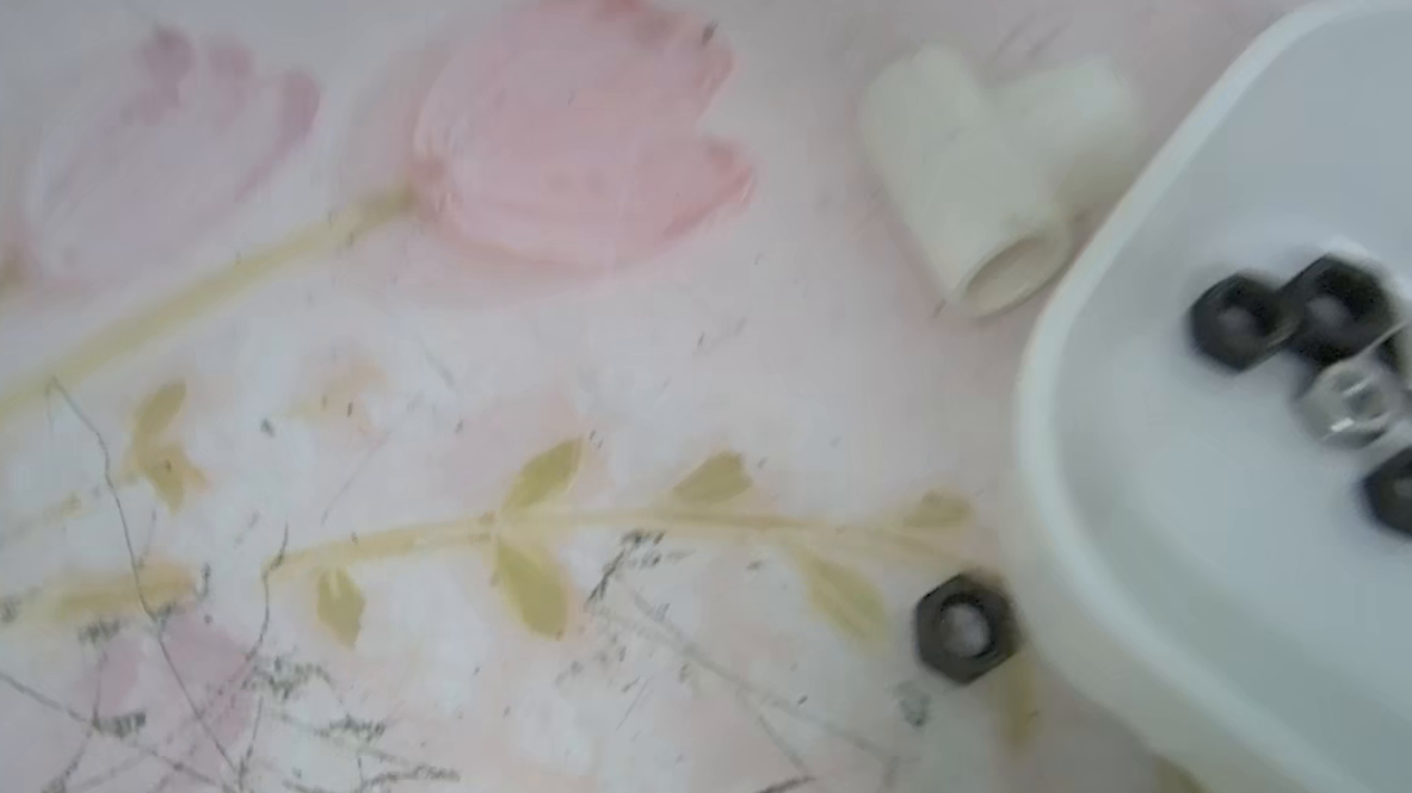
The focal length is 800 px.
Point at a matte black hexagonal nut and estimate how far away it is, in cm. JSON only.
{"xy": [1339, 297], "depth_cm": 21.3}
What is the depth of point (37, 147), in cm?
27.0
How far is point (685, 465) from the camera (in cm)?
21.7
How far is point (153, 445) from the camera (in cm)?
22.7
